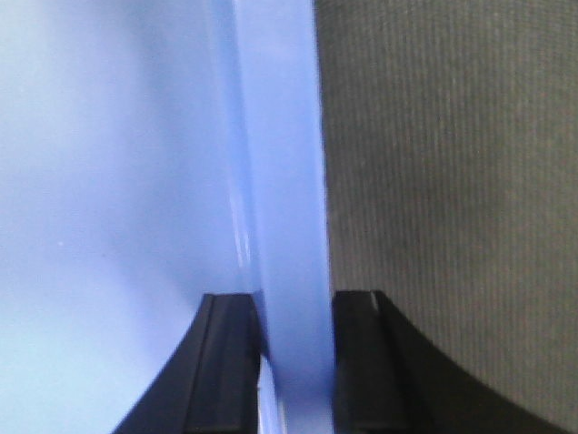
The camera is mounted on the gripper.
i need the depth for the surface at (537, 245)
Roughly 17.0 centimetres from the viewpoint.
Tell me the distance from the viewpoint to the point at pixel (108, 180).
Close to 12.6 centimetres.
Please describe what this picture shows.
The picture is a blurry close-up of a smooth, pale blue object with a raised blue edge, beside a dark grey-brown surface, with two black gripper fingers at the bottom.
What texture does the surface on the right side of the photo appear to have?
It appears to have a fine, speckled texture.
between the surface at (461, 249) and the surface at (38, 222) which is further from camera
The surface at (461, 249).
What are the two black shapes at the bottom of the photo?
They appear to be the fingers of a gripper.
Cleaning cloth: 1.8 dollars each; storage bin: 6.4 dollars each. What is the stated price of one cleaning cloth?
The stated price of one cleaning cloth is 1.8 dollars.
